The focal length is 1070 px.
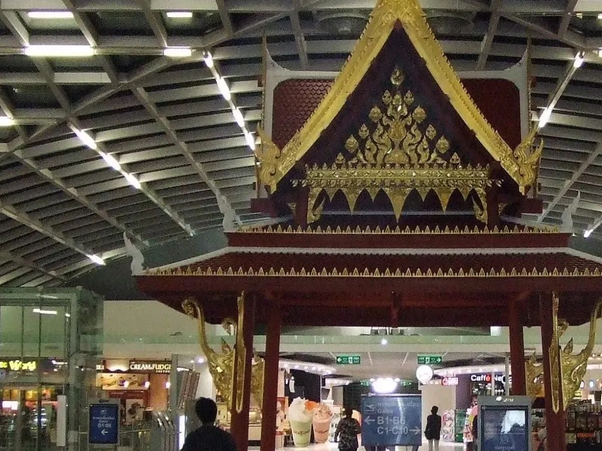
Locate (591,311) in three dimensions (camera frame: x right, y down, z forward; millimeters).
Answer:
(5554, 1642, 20144)

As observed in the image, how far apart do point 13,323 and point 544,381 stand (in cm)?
2484

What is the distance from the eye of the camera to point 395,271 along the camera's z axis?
58.6 feet

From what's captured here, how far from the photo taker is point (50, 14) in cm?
3193

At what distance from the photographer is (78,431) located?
3662 cm

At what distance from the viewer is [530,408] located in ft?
58.9

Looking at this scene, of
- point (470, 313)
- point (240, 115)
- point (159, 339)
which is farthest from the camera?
point (159, 339)

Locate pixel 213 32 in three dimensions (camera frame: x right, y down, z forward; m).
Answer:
(-2.65, -5.84, 33.29)

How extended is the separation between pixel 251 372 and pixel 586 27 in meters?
19.6

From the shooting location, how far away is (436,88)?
791 inches

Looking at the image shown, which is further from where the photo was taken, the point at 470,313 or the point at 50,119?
the point at 50,119

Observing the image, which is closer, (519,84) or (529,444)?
(529,444)

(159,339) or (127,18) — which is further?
(159,339)

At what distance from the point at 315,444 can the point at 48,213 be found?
59.1 feet

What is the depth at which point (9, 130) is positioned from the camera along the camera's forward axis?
1662 inches

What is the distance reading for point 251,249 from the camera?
60.5 ft

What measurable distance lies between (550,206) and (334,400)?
20638 mm

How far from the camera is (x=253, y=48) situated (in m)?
35.5

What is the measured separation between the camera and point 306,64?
37313mm

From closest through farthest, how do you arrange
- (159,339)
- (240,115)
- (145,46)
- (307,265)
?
(307,265) < (145,46) < (240,115) < (159,339)

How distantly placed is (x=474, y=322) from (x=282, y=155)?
242 inches

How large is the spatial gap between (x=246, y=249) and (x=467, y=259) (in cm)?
378

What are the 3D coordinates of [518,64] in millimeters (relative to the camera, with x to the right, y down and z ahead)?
(4819, -3554, 23797)
